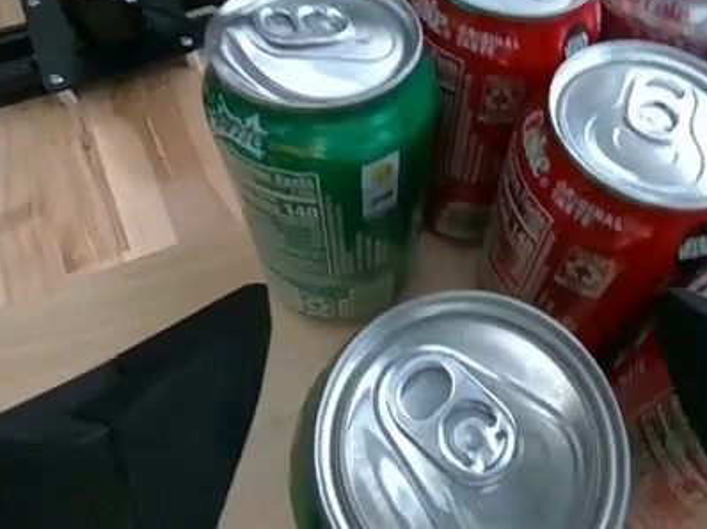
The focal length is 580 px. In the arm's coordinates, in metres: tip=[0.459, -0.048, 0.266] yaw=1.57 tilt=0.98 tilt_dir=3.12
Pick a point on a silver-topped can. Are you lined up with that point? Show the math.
Silver-topped can: at (455, 405)
Where the gripper would land if it went straight down: (478, 308)
Offset right in the image ~ -0.005 m
Offset up in the image ~ -0.018 m
Image right, in the arm's axes = (cos(yaw), sin(yaw)) = (cos(1.57), sin(1.57)) = (0.001, 1.000)
Image up, in the arm's axes = (-sin(yaw), cos(yaw)) = (-1.000, 0.001)
Move = offset right * image right + offset up * image up = -0.005 * (0.001, 1.000) + (-0.018) * (-1.000, 0.001) = (0.018, -0.005) m
Target = tip + move = (0.459, -0.048) + (0.018, -0.005) = (0.477, -0.053) m
Distance to move = sqrt(0.018**2 + (-0.005)**2) = 0.019 m
Lined up (within 0.02 m)? 0.019 < 0.02, so yes
